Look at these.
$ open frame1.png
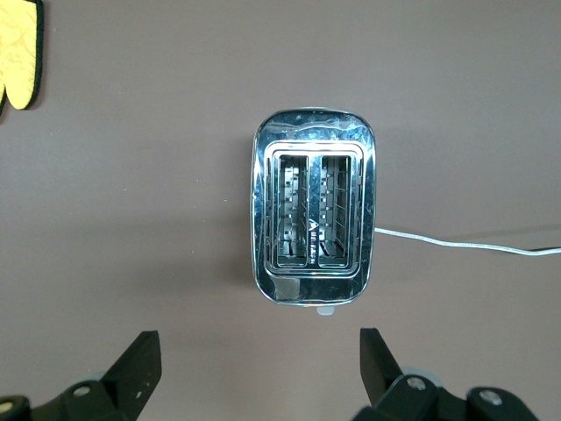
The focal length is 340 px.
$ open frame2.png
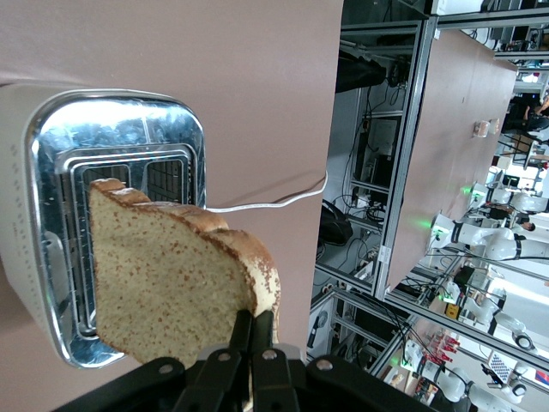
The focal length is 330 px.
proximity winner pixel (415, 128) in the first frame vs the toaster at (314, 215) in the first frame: The toaster at (314, 215) in the first frame.
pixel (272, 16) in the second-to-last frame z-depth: 56.2 centimetres.
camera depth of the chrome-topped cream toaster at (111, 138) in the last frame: 25.1 centimetres.
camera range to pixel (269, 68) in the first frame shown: 57.1 centimetres.
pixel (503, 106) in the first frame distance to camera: 58.0 centimetres.
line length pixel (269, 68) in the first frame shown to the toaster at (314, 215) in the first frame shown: 29.7 centimetres.
